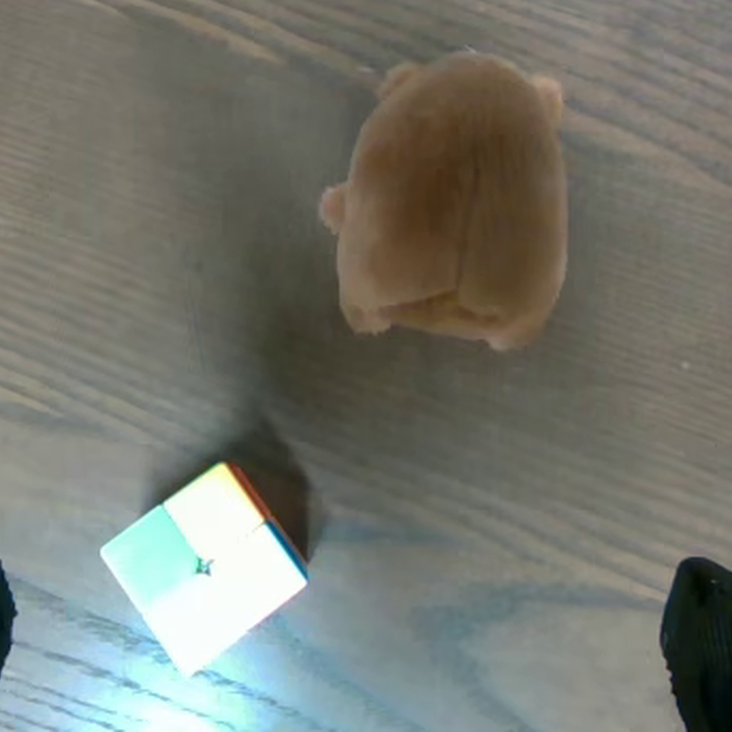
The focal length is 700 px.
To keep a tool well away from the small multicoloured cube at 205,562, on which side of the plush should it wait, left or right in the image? right
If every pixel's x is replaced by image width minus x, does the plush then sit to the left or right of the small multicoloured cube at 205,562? left
